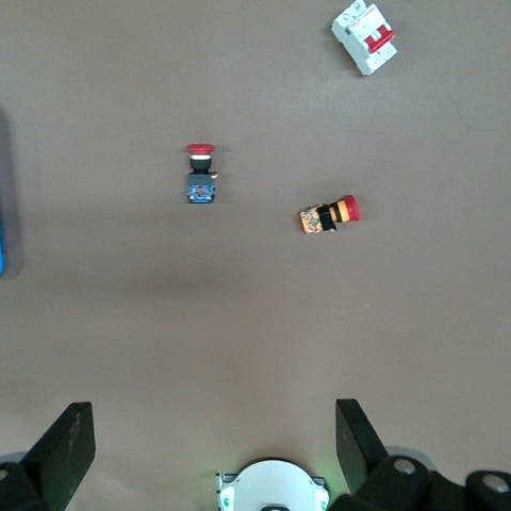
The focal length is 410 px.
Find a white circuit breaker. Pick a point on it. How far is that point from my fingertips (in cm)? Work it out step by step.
Where the fingertips would meet: at (214, 407), depth ≈ 16.4 cm
White circuit breaker: at (361, 29), depth ≈ 46.6 cm
Ahead = object depth − fingertip depth = 46.6 − 16.4 = 30.2 cm
Right of the fingertips ≈ 14.7 cm
Down from the fingertips ≈ -32.0 cm
Straight-line distance = √(ahead² + right² + down²) = √(30.2² + 14.7² + (-32.0)²) = 46.4 cm
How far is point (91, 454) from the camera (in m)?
0.144
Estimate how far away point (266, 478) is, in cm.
67.2
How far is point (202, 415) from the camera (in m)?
0.690
